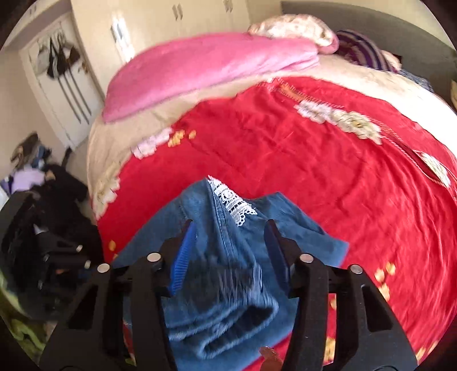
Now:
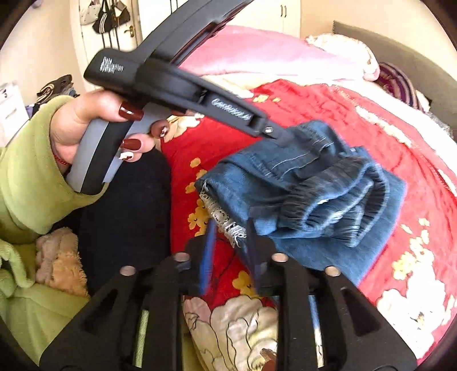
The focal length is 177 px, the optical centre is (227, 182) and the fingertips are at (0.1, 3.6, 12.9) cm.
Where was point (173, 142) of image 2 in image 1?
[100, 221]
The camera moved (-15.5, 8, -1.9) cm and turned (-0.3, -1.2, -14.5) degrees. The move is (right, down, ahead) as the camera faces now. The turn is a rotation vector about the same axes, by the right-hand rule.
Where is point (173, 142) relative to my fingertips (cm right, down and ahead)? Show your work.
In image 1: (100, 221)
Lens distortion: too large to triangulate
Estimated depth: about 29.0 cm
Right of the camera: about -9.5 cm
Down from the camera: about -6.8 cm
From the fingertips = (right, down, depth) - fingertips = (-9.5, -6.8, 29.0) - (0.1, 3.6, 12.9) = (-9.6, -10.4, 16.1) cm
Would closing now pinch that exact spot? no
